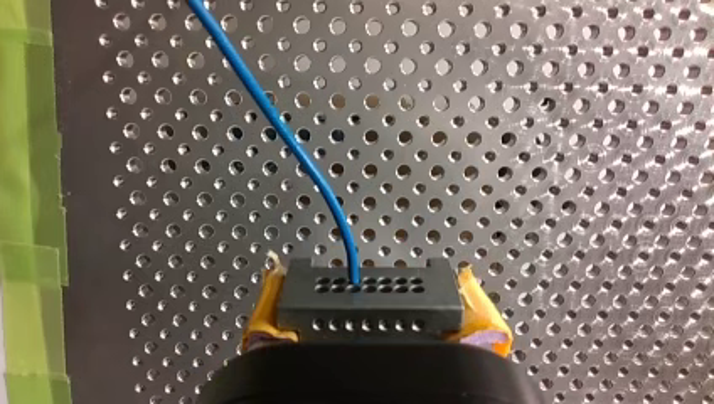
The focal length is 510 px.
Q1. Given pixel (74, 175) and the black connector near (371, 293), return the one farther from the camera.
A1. pixel (74, 175)

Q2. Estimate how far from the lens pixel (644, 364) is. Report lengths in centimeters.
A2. 33.6 centimeters

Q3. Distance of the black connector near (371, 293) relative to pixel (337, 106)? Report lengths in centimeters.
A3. 20.0 centimeters

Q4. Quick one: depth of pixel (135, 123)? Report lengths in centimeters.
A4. 29.7 centimeters

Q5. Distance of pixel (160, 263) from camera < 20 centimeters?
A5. no

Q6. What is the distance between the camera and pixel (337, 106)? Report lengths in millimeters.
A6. 296 millimeters

